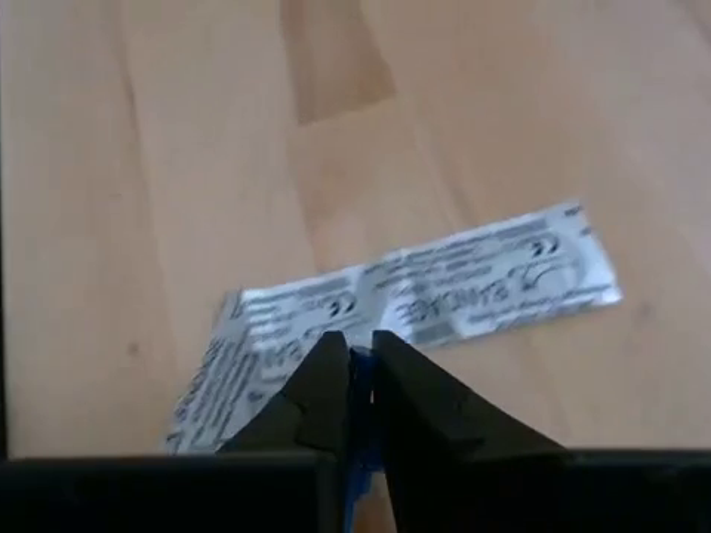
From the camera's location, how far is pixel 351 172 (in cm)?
13.9

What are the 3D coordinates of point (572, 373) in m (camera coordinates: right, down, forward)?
(0.050, 0.025, 0.116)

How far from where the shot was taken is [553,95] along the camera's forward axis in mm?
141

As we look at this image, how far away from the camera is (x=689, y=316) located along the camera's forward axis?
4.64 inches

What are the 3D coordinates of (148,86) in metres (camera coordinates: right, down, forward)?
(-0.071, -0.061, 0.158)

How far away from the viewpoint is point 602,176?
0.431ft

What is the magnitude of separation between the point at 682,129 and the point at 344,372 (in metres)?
0.116

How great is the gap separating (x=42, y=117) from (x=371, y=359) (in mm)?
147

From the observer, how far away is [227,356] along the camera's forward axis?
0.125m

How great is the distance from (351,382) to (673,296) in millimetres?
84

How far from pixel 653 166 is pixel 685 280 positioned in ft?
0.103

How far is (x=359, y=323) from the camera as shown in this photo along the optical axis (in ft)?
0.407

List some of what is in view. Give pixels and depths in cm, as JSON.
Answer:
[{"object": "joined packets", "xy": [421, 302], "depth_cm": 12.5}]

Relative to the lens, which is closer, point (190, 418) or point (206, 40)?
point (190, 418)

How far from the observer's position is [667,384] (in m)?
0.113

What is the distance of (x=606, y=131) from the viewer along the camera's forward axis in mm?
136

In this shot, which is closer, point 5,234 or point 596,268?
point 596,268
